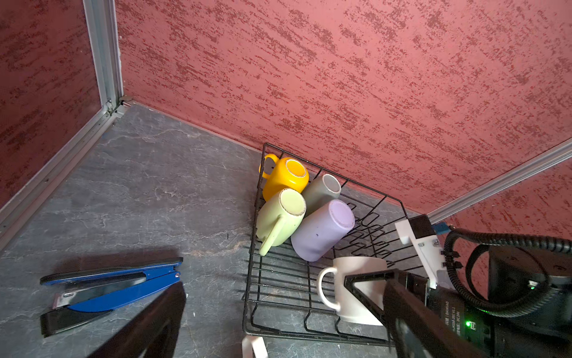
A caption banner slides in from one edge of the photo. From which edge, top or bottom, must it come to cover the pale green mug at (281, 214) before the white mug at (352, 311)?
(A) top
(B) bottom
A
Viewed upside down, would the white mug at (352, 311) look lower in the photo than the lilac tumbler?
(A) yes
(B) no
B
